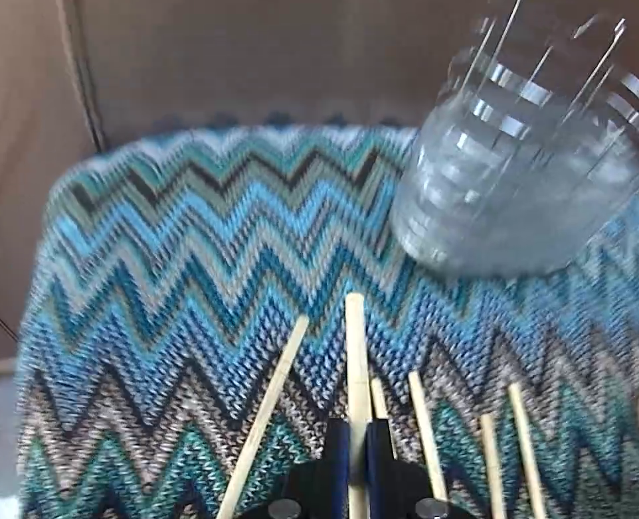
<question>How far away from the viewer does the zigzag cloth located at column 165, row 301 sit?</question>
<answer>243 mm</answer>
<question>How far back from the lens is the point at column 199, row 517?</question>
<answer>169 mm</answer>
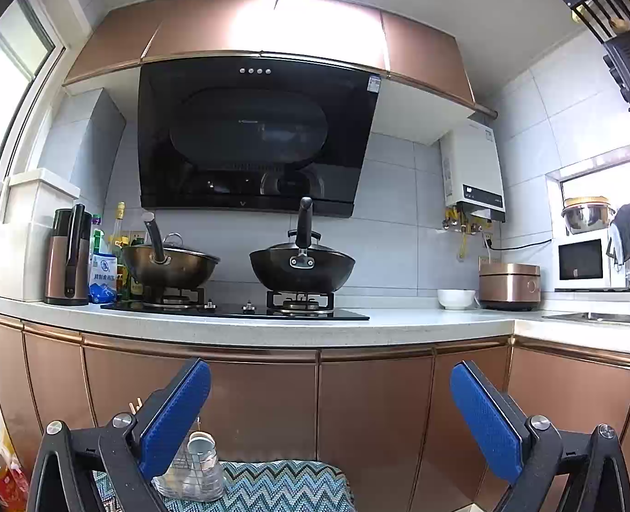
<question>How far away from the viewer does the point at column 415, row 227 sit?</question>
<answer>1263 mm</answer>
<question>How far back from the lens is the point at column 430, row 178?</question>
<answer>1307 mm</answer>
